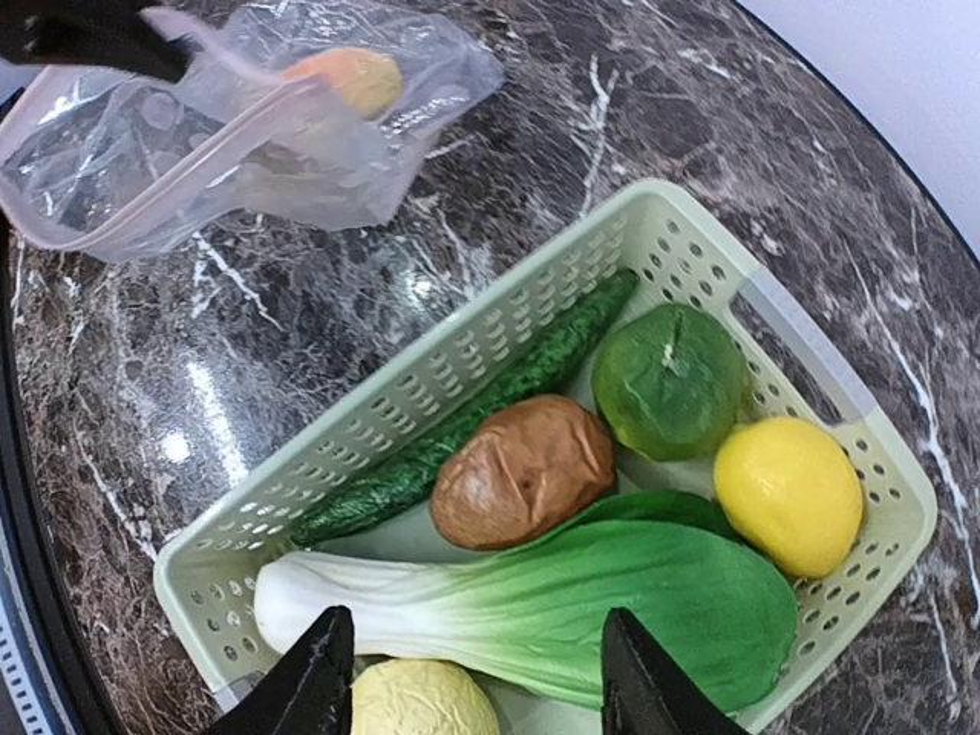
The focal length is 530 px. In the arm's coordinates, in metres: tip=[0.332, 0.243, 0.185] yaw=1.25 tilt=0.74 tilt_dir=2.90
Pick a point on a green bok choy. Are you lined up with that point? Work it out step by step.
Green bok choy: at (518, 613)
Where the gripper would land if lowered vertically: (498, 578)
Offset right in the image ≈ 0.008 m
Offset up in the image ≈ -0.013 m
Image right, in the arm's axes = (cos(yaw), sin(yaw)) = (cos(1.25), sin(1.25)) = (0.315, 0.949)
Image up, in the arm's axes = (-sin(yaw), cos(yaw)) = (-0.949, 0.315)
Move = offset right × image right + offset up × image up = 0.008 × (0.315, 0.949) + (-0.013) × (-0.949, 0.315) = (0.015, 0.003) m
Goal = tip + move = (0.332, 0.243) + (0.015, 0.003) = (0.347, 0.246) m
Length of the move = √(0.015² + 0.003²) = 0.015 m
Lined up (within 0.02 m)? 0.015 < 0.02, so yes
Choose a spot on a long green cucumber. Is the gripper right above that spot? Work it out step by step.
Long green cucumber: at (395, 483)
Where the gripper would land if lowered vertically: (498, 578)
Offset right in the image ≈ -0.050 m
Offset up in the image ≈ 0.042 m
Image right, in the arm's axes = (cos(yaw), sin(yaw)) = (cos(1.25), sin(1.25)) = (0.315, 0.949)
Image up, in the arm's axes = (-sin(yaw), cos(yaw)) = (-0.949, 0.315)
Move = offset right × image right + offset up × image up = -0.050 × (0.315, 0.949) + 0.042 × (-0.949, 0.315) = (-0.056, -0.034) m
Goal = tip + move = (0.332, 0.243) + (-0.056, -0.034) = (0.276, 0.209) m
Length of the move = √((-0.056)² + (-0.034)²) = 0.066 m
Lined up (within 0.02 m)? 0.066 ≥ 0.02, so no
